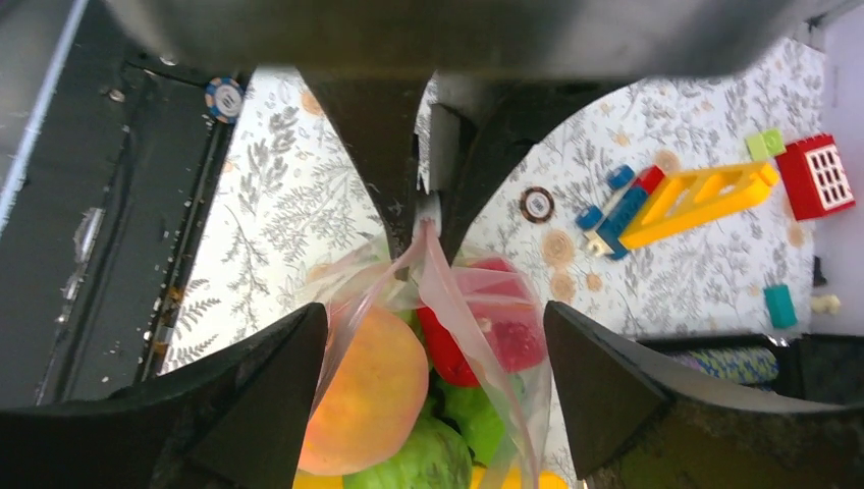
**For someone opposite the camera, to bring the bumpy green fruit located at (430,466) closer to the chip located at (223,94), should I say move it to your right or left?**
right

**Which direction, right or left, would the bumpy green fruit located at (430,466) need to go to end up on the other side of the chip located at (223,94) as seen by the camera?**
left

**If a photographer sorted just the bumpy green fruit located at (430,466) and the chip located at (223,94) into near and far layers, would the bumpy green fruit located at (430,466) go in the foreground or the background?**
the foreground

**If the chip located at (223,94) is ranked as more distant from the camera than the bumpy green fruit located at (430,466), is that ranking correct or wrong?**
correct

